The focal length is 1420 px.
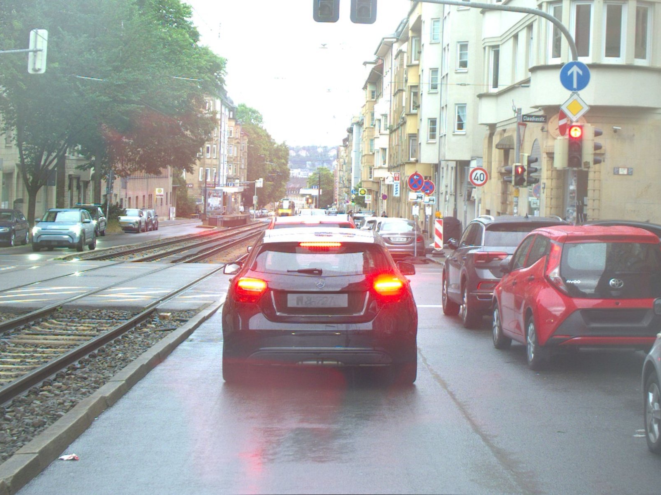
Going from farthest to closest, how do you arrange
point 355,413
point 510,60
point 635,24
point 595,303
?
point 510,60, point 635,24, point 595,303, point 355,413

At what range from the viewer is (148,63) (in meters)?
66.4

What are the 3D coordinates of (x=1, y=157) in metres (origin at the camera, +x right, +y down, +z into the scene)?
(-16.02, -4.34, 68.96)

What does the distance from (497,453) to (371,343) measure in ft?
10.2

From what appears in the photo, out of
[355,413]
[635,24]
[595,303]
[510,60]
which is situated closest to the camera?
[355,413]

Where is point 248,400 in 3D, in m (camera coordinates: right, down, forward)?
(-0.69, 1.28, 11.86)

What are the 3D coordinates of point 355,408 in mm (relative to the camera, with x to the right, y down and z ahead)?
(215, 1390, 12315)

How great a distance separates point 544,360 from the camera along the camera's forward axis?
14.1 meters

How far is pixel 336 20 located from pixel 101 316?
826 centimetres

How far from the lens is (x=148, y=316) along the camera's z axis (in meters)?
21.7

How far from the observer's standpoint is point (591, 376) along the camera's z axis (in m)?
14.0

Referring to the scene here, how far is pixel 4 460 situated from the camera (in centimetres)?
880

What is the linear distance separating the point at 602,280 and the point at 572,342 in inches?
26.7

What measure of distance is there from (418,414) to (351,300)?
148cm

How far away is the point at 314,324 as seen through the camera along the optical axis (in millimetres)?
12355

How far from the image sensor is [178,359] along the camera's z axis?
49.1ft

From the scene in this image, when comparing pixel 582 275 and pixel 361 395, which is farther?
pixel 582 275

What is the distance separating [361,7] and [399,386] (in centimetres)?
1508

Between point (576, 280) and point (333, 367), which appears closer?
point (333, 367)

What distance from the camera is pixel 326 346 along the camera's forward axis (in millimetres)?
12337

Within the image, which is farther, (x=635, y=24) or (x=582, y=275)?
(x=635, y=24)

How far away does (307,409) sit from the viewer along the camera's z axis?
37.6 feet

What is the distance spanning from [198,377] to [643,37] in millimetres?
28020
